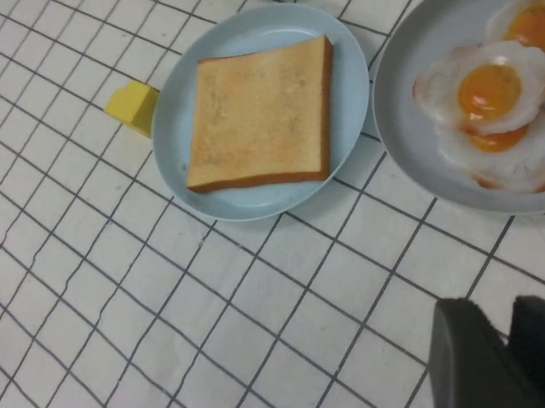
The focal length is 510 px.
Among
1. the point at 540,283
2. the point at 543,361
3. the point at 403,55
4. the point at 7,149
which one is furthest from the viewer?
the point at 7,149

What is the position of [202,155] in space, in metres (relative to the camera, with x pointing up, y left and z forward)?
(0.039, 0.057, 0.418)

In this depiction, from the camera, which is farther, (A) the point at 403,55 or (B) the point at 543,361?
(A) the point at 403,55

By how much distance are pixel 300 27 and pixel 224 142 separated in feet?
0.389

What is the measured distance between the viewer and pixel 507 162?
334 mm

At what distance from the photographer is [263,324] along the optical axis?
371 millimetres

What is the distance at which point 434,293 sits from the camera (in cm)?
33.2

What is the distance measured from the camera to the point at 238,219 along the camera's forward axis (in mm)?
387

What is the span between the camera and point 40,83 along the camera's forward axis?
21.81 inches

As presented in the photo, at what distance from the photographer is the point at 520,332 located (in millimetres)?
102

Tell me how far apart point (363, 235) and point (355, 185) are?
3.9 cm

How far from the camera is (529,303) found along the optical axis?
0.331 feet

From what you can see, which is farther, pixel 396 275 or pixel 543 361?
pixel 396 275

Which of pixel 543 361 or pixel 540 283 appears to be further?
pixel 540 283

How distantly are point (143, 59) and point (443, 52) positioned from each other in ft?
0.922

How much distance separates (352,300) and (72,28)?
0.426m

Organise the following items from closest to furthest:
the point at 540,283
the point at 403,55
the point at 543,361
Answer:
the point at 543,361 < the point at 540,283 < the point at 403,55

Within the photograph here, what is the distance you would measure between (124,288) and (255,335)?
0.126 m

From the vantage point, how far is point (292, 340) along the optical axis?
36.0 centimetres

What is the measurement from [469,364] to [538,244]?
26.8 centimetres

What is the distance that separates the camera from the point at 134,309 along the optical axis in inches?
16.48

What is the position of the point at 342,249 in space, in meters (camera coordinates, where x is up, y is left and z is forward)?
(-0.033, -0.050, 0.366)

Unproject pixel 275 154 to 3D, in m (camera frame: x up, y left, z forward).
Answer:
(0.037, -0.002, 0.390)
